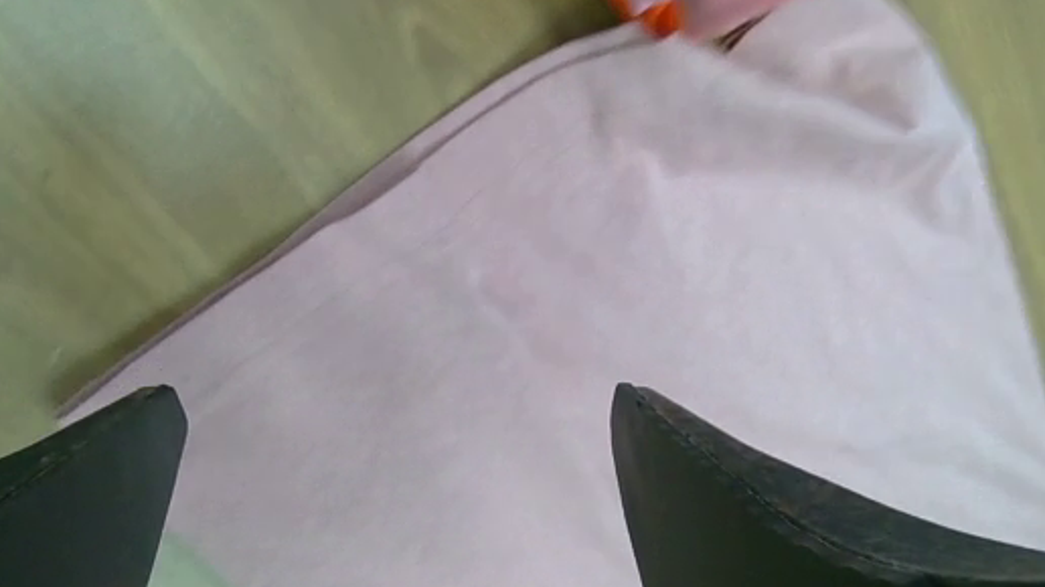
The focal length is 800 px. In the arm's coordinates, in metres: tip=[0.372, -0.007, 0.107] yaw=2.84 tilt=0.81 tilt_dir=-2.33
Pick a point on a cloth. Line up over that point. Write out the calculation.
Cloth: at (584, 326)
Going straight down, the gripper lands at: (271, 321)
Gap right in the image ≈ 0.111 m
Gap up in the image ≈ -0.011 m
Image right, in the arm's axes = (cos(yaw), sin(yaw)) = (cos(2.84), sin(2.84)) = (-0.955, 0.297)
Image up, in the arm's axes = (-sin(yaw), cos(yaw)) = (-0.297, -0.955)
Move = gap right × image right + gap up × image up = 0.111 × (-0.955, 0.297) + (-0.011) × (-0.297, -0.955) = (-0.103, 0.043) m
Target = tip + move = (0.372, -0.007) + (-0.103, 0.043) = (0.269, 0.036) m
Distance to move = √((-0.103)² + 0.043²) = 0.112 m
Already lined up (within 0.02 m)? 0.112 ≥ 0.02, so no
